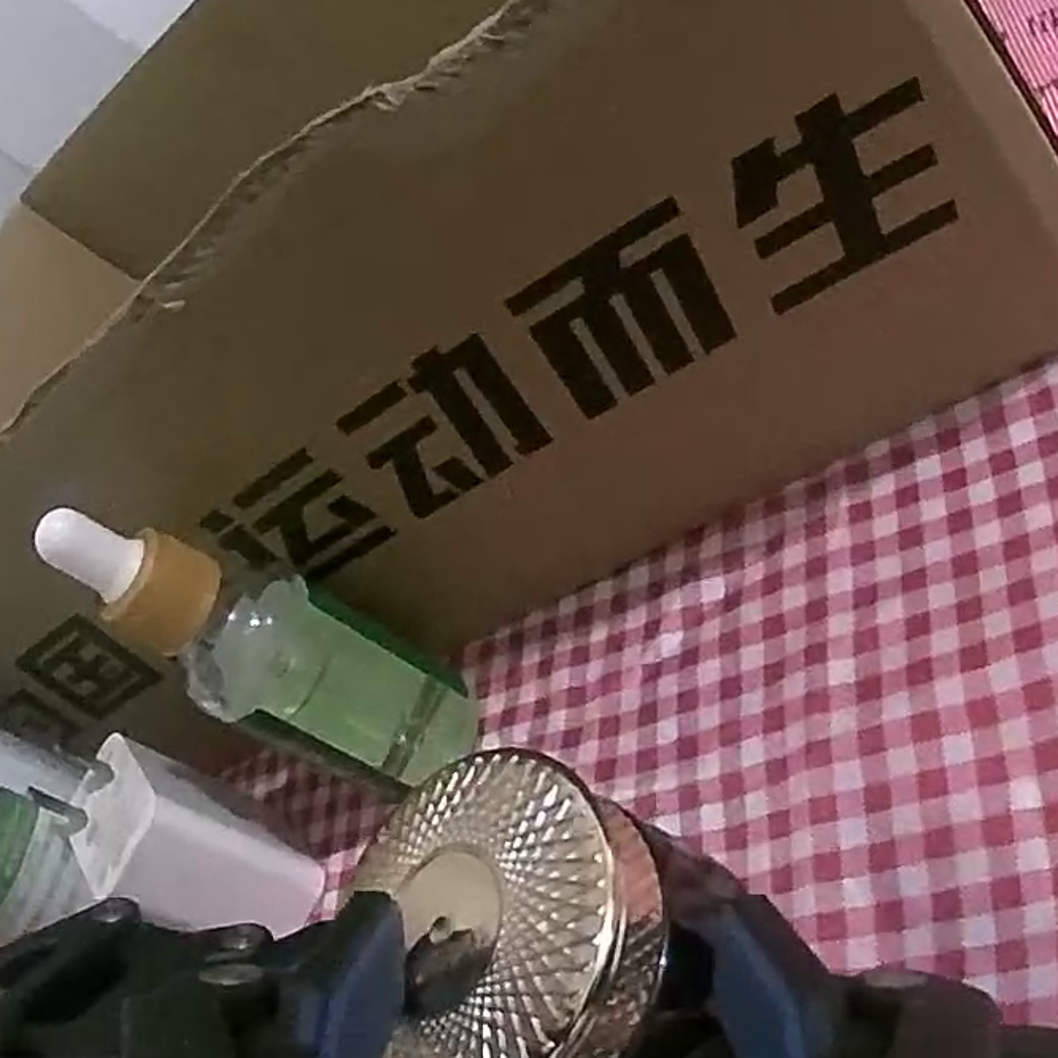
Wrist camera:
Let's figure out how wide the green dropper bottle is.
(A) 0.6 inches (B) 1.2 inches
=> B
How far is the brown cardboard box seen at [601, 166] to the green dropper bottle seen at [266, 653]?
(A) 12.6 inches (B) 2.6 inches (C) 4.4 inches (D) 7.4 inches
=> C
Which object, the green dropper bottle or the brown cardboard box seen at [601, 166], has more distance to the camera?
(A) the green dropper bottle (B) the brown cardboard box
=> A
